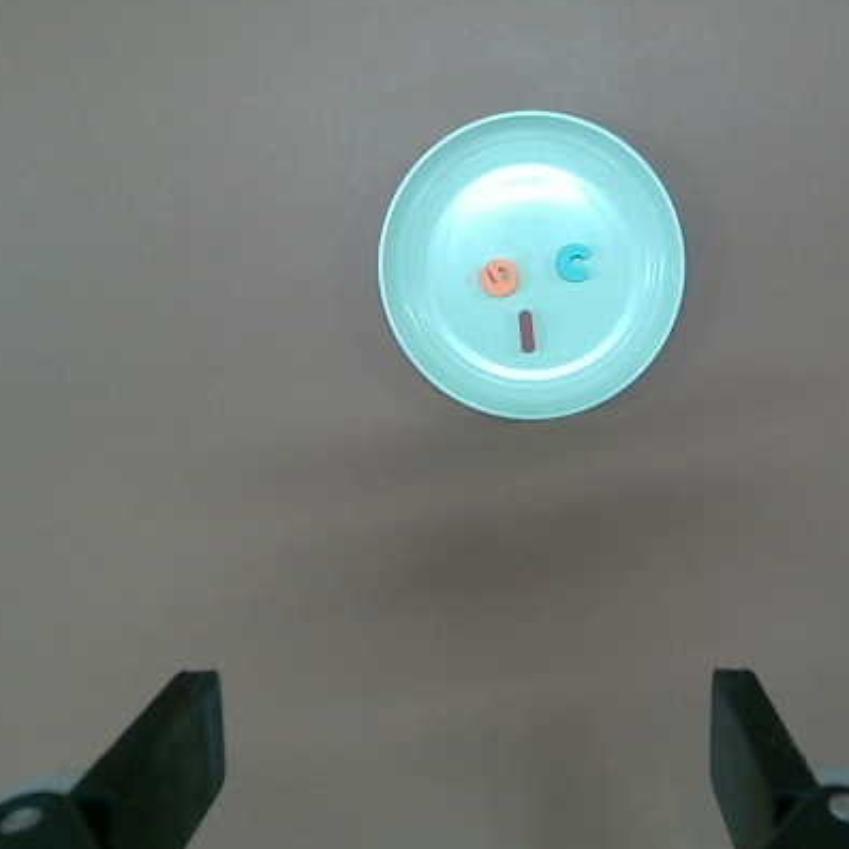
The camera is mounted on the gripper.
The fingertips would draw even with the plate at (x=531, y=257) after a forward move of 39.8 centimetres.
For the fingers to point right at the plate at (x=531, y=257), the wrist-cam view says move up.
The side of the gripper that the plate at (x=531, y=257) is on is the right.
